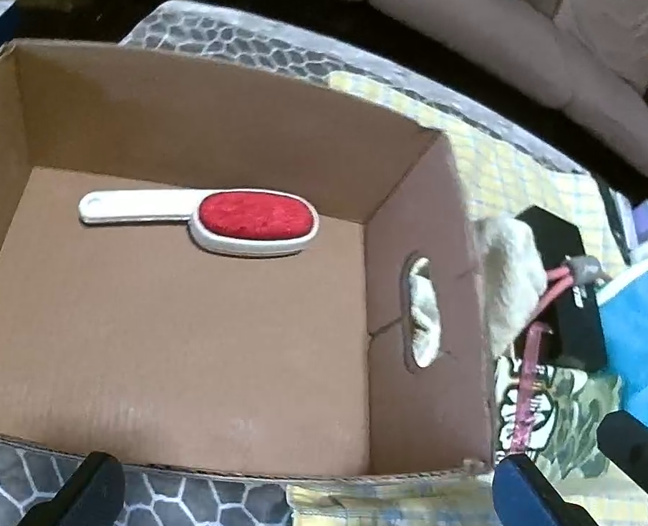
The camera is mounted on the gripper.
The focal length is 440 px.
The scene depth at pixel <366, 227> is 431 millimeters.
From the lens, pixel <205, 80> is about 288 millimeters away.
Of pixel <596, 164> and pixel <266, 500>, nearest the camera position is pixel <266, 500>.
Pixel <429, 411> has a depth from the camera of 271 millimeters.
The distance separating pixel <494, 243> and pixel <205, 80> is roughly 259 millimeters.
